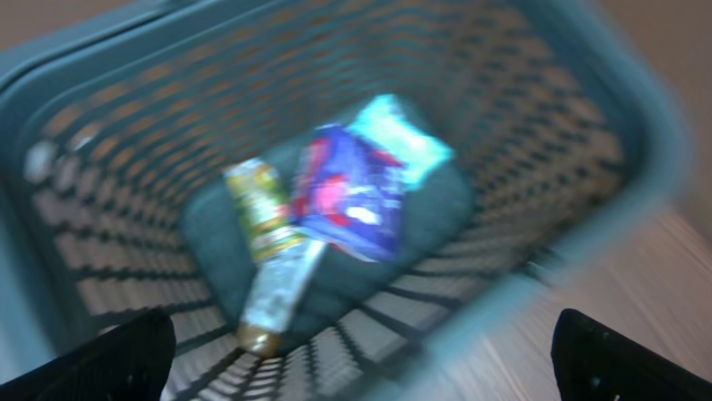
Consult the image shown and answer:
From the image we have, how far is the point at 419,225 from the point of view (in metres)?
0.484

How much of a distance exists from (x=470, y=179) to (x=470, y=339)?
30.7 cm

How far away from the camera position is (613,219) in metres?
0.238

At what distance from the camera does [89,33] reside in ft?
0.758

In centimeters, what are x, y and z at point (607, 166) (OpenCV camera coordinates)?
(20.2, -2.9, 28.9)

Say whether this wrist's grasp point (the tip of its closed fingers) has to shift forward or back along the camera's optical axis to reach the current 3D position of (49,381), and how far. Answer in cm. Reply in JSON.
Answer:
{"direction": "back", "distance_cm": 3.4}

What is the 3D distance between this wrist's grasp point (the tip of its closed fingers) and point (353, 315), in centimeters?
33.0

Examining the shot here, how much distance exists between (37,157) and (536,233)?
37.6 cm

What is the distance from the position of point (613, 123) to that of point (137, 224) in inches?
16.94

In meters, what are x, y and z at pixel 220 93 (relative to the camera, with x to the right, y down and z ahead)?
(-0.127, -0.102, 0.334)

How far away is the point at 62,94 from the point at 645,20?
0.676 m

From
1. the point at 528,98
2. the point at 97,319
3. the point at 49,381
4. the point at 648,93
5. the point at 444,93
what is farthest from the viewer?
the point at 444,93

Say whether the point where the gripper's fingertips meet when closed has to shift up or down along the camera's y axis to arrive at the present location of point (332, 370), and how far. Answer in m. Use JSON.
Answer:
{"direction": "down", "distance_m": 0.096}

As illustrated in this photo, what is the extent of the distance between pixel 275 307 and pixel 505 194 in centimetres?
29.8

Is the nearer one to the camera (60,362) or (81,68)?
(60,362)

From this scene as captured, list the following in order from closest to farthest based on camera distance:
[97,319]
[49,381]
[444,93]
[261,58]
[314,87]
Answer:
[49,381]
[97,319]
[261,58]
[314,87]
[444,93]

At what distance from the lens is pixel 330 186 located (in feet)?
1.318

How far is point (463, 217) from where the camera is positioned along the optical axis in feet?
1.606

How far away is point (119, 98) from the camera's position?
0.275 m

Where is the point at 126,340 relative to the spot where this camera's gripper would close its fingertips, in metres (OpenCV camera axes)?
(-0.049, -0.004, -0.018)

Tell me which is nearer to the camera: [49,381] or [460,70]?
[49,381]

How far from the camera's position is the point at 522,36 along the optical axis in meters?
0.322

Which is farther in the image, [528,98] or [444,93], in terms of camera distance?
[444,93]

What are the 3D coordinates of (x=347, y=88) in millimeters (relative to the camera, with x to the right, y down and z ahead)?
(-13, -142, 450)

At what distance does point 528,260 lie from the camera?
24.5cm

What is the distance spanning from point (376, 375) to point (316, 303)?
0.229m

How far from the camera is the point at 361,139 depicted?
44.3 cm
